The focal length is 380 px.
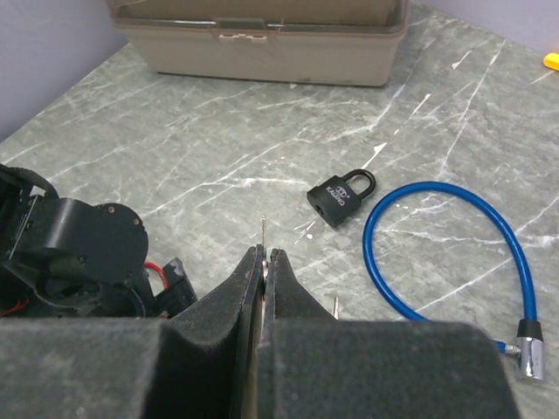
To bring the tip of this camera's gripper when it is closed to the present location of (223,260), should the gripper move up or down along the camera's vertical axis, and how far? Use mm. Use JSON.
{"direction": "down", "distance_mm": 48}

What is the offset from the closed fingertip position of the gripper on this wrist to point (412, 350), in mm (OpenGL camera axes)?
(16, 6, 118)

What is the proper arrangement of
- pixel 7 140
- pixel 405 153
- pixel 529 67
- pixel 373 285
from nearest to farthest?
pixel 373 285 < pixel 405 153 < pixel 529 67 < pixel 7 140

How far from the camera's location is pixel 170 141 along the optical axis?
0.59m

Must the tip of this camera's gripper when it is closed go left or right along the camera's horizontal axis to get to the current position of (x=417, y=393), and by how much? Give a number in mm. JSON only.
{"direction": "right", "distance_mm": 16}

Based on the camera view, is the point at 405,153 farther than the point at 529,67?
No

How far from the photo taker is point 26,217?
25.4 cm

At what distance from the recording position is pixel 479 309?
427mm

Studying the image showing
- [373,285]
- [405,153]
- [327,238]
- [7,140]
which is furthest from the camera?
[7,140]

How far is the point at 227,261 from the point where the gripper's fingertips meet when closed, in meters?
0.35

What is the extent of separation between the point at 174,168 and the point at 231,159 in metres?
0.09

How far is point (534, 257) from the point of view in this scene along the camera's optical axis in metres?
0.44

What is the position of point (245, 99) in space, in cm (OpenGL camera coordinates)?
(-5.4, 17.7, -60.6)

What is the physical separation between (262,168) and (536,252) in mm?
363

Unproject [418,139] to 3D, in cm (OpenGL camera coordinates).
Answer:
(19.7, 9.9, -53.3)

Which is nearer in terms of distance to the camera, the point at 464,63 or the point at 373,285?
the point at 373,285

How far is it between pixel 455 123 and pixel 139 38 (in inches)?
19.17

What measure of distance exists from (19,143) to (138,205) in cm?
26.9

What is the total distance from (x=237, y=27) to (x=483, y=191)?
0.39 metres

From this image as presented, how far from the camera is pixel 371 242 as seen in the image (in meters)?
0.47

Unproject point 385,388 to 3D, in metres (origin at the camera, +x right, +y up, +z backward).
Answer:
(0.008, -0.014, -0.030)

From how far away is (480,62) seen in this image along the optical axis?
575 mm

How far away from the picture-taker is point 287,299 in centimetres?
9.0

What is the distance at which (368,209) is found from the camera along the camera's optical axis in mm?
498

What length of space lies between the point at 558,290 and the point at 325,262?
0.27 metres

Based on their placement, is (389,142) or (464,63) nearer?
(389,142)

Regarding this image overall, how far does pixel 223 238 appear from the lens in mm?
508
